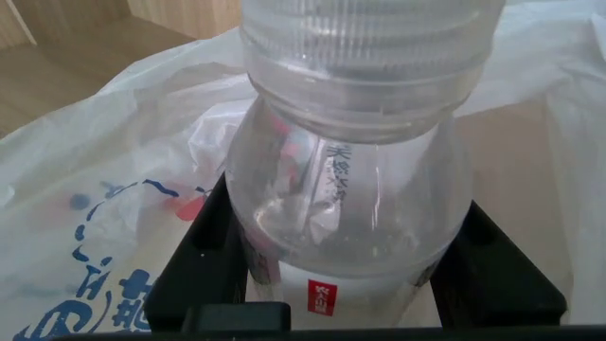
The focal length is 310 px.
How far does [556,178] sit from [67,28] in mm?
556

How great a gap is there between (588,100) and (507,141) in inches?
2.35

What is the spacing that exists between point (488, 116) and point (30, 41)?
502mm

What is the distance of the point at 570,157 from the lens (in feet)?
0.86

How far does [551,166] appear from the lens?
0.880ft

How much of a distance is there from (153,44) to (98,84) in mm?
88

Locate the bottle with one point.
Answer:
(350, 189)

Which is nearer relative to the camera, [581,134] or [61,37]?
[581,134]

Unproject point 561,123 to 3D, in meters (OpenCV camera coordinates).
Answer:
(0.215, -0.039, 0.258)

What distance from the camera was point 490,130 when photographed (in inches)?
10.96

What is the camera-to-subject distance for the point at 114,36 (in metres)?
0.37

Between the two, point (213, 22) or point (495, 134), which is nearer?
point (495, 134)

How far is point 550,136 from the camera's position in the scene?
0.872ft

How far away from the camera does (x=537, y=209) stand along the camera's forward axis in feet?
0.79

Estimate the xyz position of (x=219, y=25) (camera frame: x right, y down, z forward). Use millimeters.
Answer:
(-100, -175, 371)

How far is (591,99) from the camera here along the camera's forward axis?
23.6 centimetres

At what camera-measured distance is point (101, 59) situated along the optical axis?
0.34 metres
